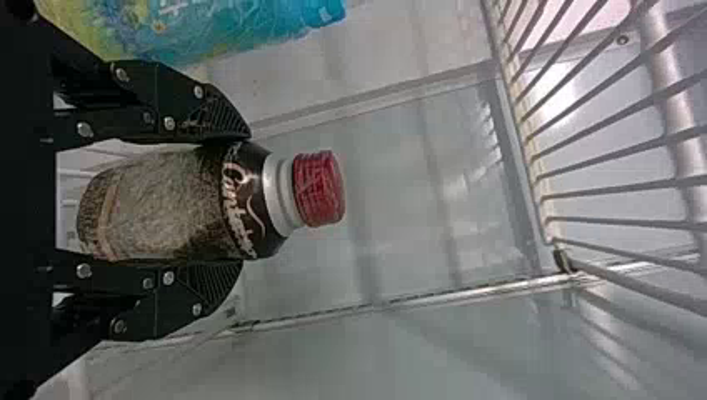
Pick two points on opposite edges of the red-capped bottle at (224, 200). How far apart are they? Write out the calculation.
Real size ≈ 13.5 cm
Opposite edges: (82, 200), (344, 200)
Apparent size = 344 − 82 = 262 px
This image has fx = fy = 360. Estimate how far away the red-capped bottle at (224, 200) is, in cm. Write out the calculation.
Depth = focal length × real size / apparent size = 360 × 13.5 / 262 = 18.5 cm
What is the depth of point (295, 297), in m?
0.340
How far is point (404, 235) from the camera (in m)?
0.330
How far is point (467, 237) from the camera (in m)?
0.320
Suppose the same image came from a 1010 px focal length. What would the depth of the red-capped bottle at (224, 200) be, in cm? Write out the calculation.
Depth = focal length × real size / apparent size = 1010 × 13.5 / 262 = 52.0 cm
